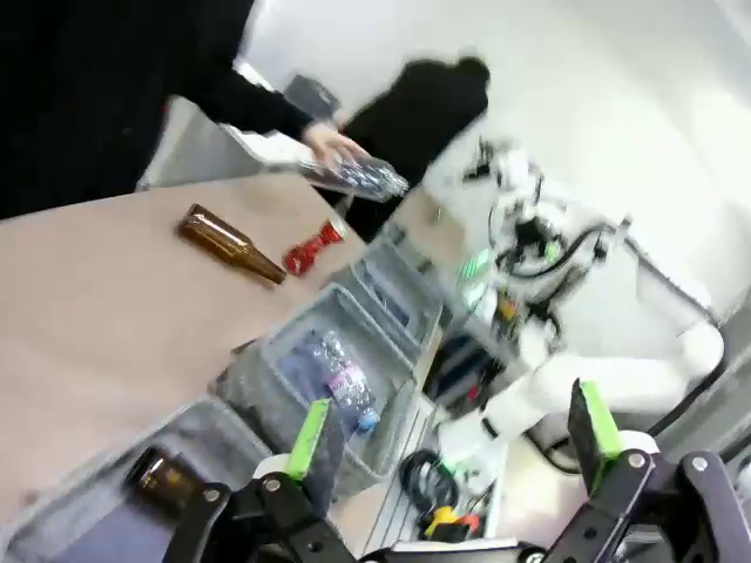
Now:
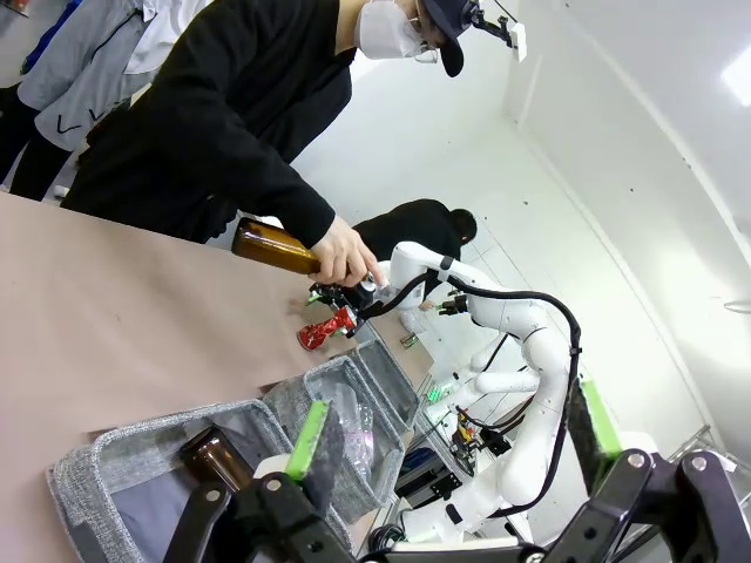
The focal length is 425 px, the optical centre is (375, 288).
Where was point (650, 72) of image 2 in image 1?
out of view
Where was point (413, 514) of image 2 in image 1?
[449, 428]
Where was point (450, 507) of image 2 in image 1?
[485, 421]
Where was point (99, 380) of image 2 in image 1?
[27, 423]
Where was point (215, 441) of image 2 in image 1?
[155, 466]
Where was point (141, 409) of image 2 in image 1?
[80, 438]
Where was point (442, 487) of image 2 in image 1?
[488, 370]
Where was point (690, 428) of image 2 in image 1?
[737, 287]
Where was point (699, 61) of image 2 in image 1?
out of view
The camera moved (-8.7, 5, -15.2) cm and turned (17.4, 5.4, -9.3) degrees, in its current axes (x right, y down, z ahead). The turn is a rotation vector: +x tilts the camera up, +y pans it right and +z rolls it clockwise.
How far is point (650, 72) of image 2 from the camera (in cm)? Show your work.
Same point in image 1: out of view, so can't triangulate
Depth by eye ≈ 151.6 cm
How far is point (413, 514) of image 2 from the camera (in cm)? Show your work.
Same point in image 1: (449, 428)
Lens distortion: too large to triangulate
Depth by eye ≈ 100.3 cm
